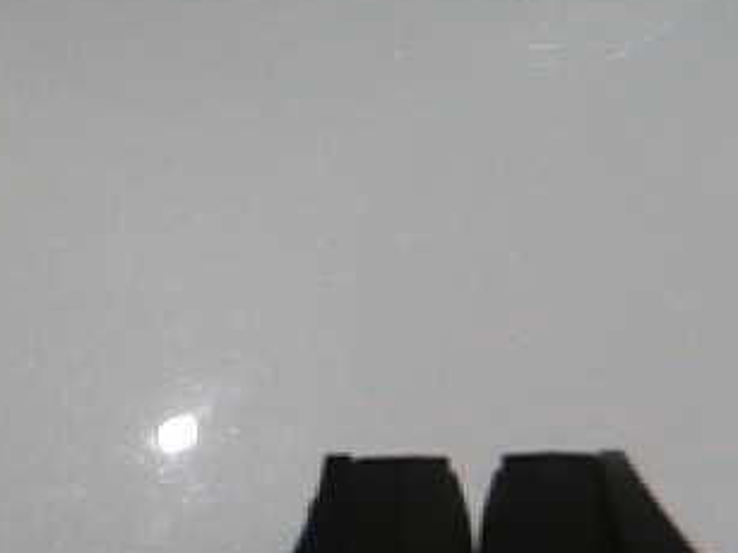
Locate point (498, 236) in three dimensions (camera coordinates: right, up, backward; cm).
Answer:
(4.1, 1.2, -36.8)

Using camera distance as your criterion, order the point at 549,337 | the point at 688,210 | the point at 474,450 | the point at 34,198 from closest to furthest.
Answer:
the point at 474,450 < the point at 549,337 < the point at 688,210 < the point at 34,198

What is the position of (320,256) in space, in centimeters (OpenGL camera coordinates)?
(-1.5, 0.6, -37.0)

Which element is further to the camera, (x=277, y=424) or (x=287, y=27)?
(x=287, y=27)

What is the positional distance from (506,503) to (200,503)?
0.735ft

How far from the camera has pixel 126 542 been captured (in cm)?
31.8

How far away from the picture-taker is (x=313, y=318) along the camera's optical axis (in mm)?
355

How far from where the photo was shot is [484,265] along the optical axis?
0.362m

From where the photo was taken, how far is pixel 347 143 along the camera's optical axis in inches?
15.79

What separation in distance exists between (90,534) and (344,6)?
0.222 metres

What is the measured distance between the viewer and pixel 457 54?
42.6 cm

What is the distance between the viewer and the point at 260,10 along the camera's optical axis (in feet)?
1.480

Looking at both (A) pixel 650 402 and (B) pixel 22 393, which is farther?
(B) pixel 22 393

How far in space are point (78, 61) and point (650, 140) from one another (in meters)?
0.210

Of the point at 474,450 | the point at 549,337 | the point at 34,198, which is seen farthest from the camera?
the point at 34,198

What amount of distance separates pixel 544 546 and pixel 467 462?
220 mm

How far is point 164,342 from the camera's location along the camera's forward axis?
356 mm

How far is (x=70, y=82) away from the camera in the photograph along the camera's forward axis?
17.10 inches

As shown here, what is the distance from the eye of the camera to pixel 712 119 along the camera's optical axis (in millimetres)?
394

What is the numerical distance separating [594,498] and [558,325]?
24.1 cm

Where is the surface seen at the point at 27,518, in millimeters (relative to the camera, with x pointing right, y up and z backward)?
(-89, -63, -325)

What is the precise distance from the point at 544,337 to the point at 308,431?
0.073 metres

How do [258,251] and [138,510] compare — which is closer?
[138,510]
